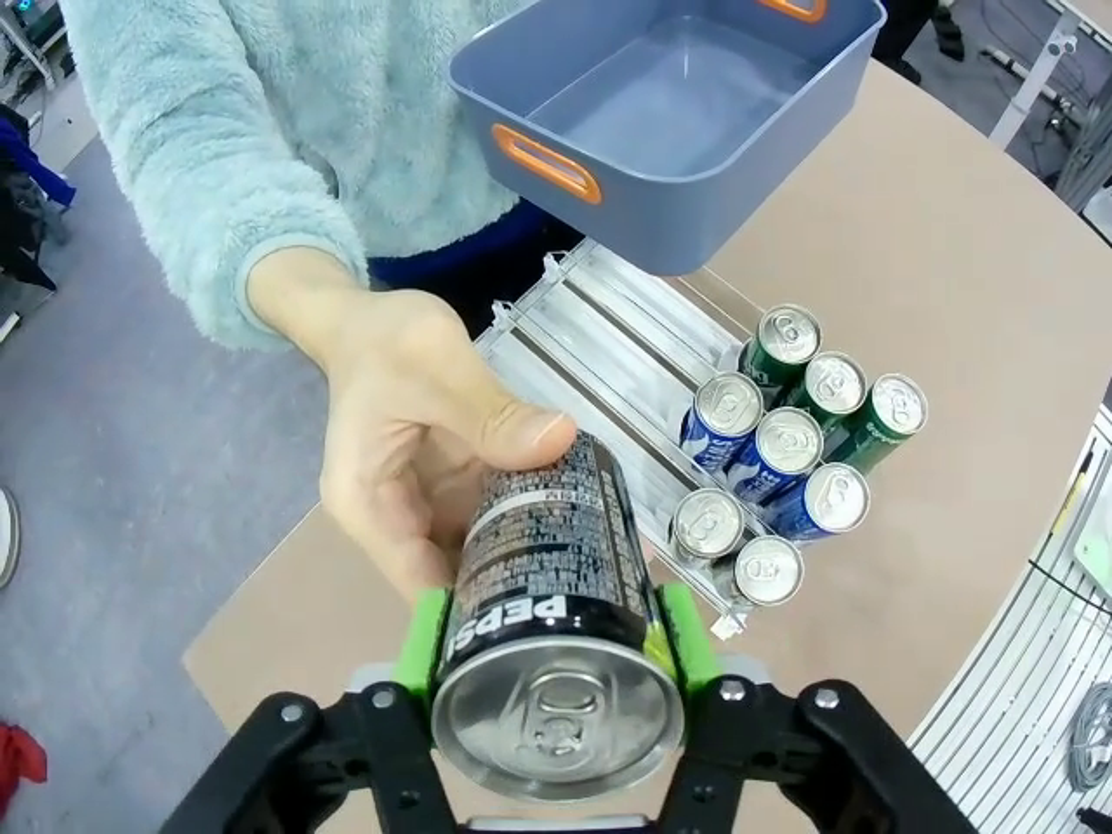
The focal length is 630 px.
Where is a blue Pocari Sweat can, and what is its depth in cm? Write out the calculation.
Pixel: (723, 416)
Edge pixels: (695, 398), (745, 439)
Apparent span = √((745 - 695)² + (439 - 398)²) = 65 px
True span ≈ 4.8 cm
Distance from the camera = focal length × true span / apparent span = 630 × 4.8 / 65 = 46.5 cm
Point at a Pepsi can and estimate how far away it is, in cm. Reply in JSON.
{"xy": [827, 504], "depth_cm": 42.3}
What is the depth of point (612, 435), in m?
0.596
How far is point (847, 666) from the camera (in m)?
0.515
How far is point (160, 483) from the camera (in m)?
1.601
